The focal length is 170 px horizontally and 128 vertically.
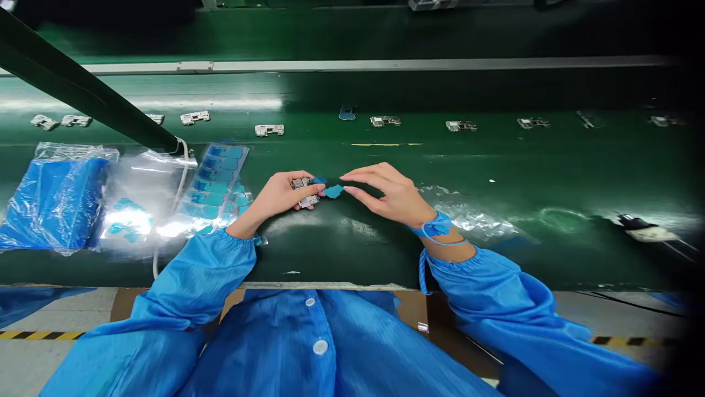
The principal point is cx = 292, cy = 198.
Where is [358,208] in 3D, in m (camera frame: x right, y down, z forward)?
(0.129, 0.027, 0.336)

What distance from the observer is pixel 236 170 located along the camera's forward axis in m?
0.374

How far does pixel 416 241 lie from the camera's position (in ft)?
1.052

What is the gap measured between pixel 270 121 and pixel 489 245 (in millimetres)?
577

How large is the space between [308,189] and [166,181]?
308mm

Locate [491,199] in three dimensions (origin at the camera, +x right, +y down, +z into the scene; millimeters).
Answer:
(415, 4, 358)

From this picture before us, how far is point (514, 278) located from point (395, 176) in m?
0.256

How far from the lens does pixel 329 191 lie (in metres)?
0.314

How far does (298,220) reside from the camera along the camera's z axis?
1.116 ft

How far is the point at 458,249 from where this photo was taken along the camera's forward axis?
0.832 feet

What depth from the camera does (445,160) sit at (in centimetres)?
37.8

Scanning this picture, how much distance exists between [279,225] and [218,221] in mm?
123

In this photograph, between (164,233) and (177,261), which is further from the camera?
(164,233)

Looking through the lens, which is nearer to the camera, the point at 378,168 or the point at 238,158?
the point at 378,168

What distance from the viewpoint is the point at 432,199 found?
1.156 ft

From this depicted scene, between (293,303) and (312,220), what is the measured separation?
0.694 ft

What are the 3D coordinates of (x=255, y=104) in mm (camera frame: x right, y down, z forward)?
(-93, -312, 429)

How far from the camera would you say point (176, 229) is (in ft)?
1.084

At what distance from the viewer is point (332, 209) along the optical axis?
34.1 centimetres

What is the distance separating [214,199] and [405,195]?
34.2 centimetres
